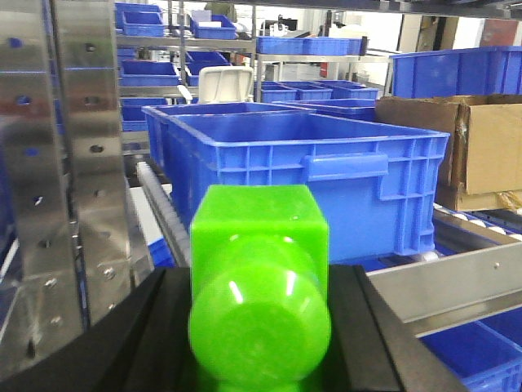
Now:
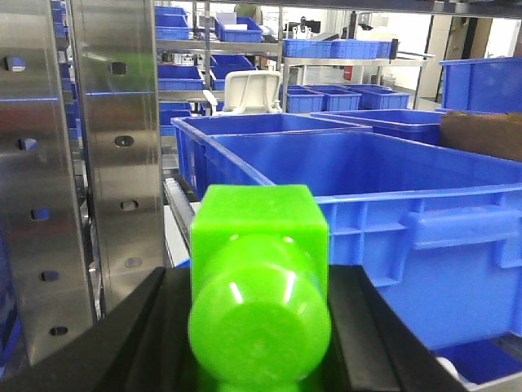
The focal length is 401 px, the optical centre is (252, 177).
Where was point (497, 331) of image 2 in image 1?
[383, 251]
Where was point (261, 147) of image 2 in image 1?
[218, 125]
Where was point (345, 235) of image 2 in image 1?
[257, 171]
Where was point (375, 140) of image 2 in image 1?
[315, 119]
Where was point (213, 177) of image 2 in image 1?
[174, 149]
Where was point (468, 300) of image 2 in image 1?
[358, 225]
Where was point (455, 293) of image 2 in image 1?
[347, 219]
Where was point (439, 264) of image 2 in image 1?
[332, 196]
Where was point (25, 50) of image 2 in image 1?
[22, 33]
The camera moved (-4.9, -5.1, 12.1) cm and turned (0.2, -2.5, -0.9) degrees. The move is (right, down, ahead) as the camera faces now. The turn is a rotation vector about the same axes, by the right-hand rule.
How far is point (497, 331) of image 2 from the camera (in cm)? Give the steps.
In image 1: (383, 251)
Lens distortion: small
With the camera's turn undone = (383, 251) rotated by (-0.2, 2.5, 0.9) degrees = (402, 256)
Disparity in x = 402 - 497 = -95 px
Pixels from centre = 402 - 252 = 150 px
Depth = (focal length * move right - pixels from centre * move ahead) / disparity = (401 * (-4.9) - 150 * 12.1) / (-95) = (-1964.9 - 1815) / (-95) = -3779.9 / (-95) = 39.8 cm
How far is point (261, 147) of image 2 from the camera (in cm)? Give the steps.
In image 1: (218, 125)
Lens distortion: small
With the camera's turn undone = (218, 125) rotated by (-0.2, 2.5, 0.9) degrees = (236, 126)
Disparity in x = 236 - 261 = -25 px
Pixels from centre = 236 - 252 = -16 px
Depth = (focal length * move right - pixels from centre * move ahead) / disparity = (401 * (-4.9) - (-16) * 12.1) / (-25) = (-1964.9 - (-193.6)) / (-25) = -1771.3 / (-25) = 70.9 cm
